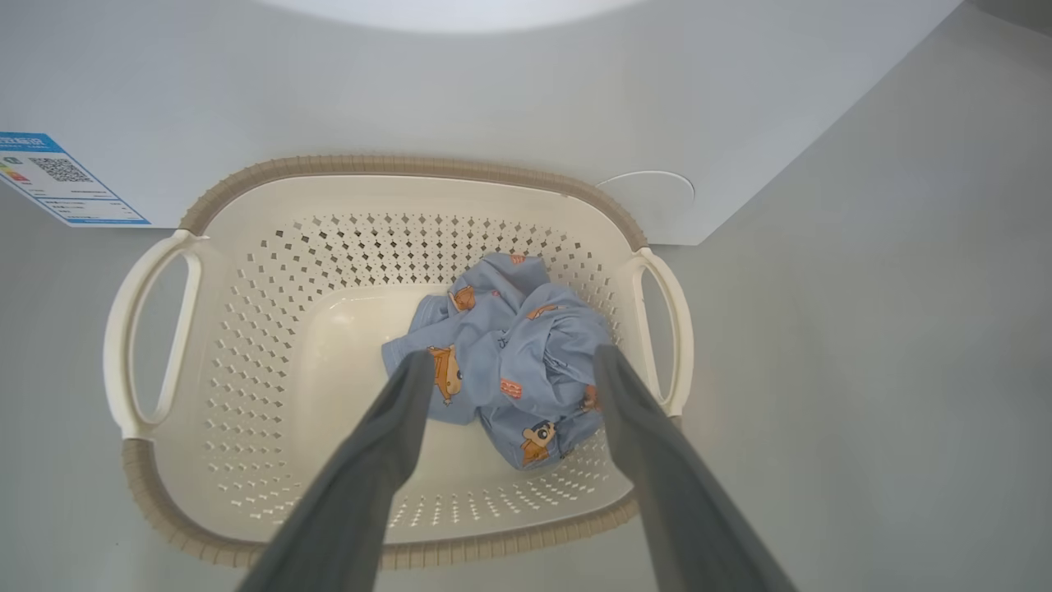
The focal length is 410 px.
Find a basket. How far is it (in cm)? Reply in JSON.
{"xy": [319, 241], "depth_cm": 29.9}
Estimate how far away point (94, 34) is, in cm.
17.5
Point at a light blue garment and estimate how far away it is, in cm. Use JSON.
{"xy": [513, 346], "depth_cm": 25.5}
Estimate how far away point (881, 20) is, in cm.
20.0
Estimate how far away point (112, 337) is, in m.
0.17
